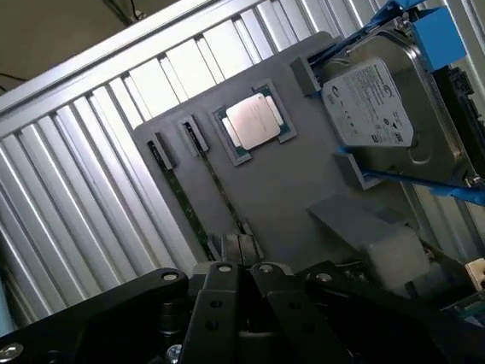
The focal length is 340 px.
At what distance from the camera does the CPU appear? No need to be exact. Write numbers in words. thirty centimetres
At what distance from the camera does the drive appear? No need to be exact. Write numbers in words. twenty-three centimetres
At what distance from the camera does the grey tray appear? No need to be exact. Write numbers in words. thirty-two centimetres
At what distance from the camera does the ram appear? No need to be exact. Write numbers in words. thirty-two centimetres
